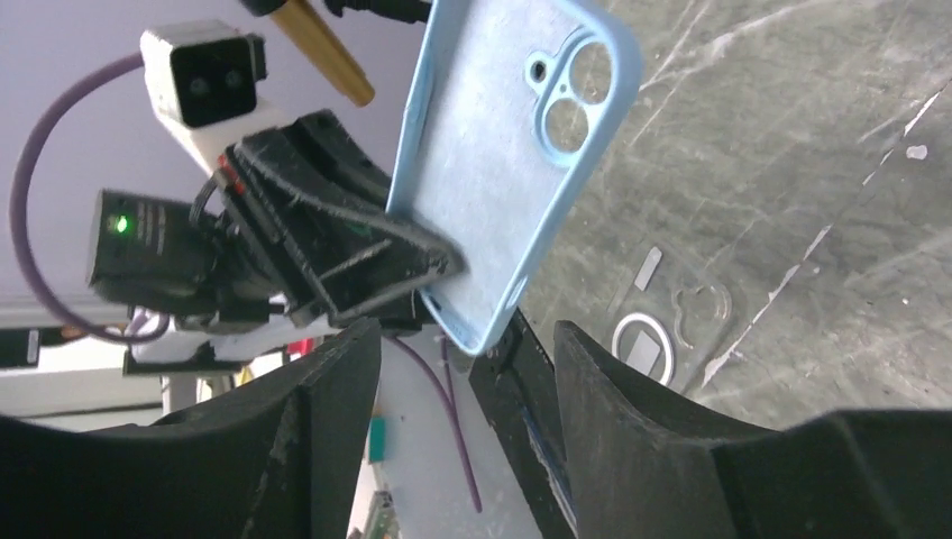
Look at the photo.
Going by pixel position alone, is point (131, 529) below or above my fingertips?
below
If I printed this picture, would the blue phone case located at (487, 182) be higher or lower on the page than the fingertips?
higher
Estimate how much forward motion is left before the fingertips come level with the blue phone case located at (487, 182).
5.6 cm
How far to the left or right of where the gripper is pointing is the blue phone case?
right 0.7 cm
